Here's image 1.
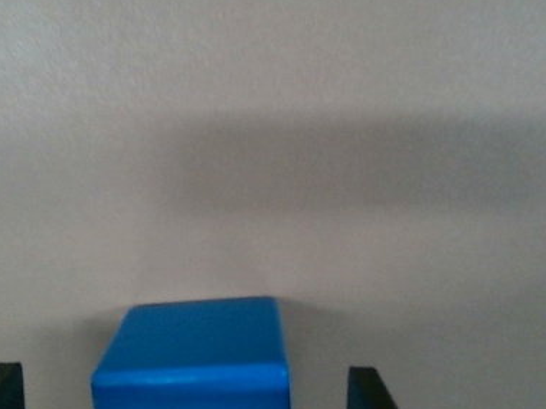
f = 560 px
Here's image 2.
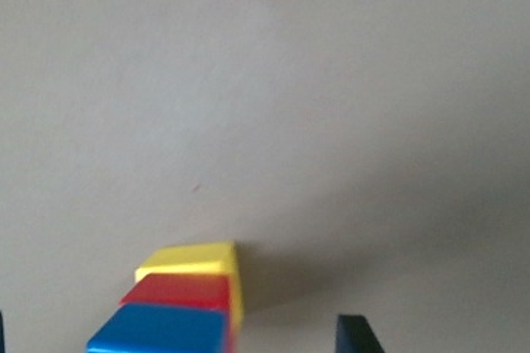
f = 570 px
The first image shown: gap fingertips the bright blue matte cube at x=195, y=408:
2.0 cm
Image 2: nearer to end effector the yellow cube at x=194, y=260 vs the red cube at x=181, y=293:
The red cube
